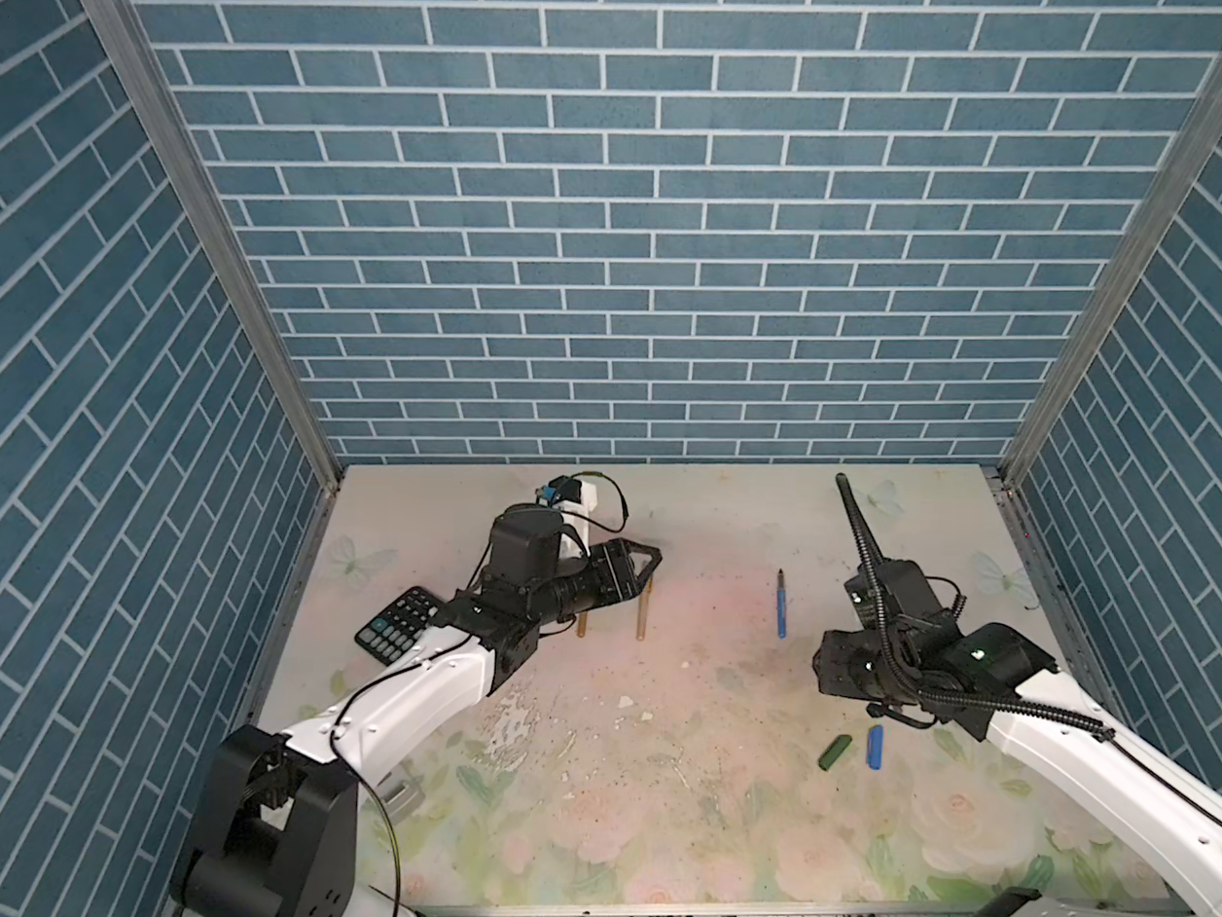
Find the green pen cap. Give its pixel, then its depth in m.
(840, 745), 0.919 m
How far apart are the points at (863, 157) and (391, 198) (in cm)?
58.9
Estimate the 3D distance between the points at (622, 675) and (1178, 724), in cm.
70.8
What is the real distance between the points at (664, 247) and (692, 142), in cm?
13.6
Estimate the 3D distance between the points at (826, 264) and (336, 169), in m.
0.637
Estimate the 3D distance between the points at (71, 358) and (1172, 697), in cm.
130.4
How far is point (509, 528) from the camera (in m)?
0.651
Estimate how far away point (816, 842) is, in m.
0.852
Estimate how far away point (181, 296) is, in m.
0.879
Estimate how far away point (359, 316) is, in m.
1.038
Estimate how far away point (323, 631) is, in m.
1.047
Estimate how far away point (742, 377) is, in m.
1.117
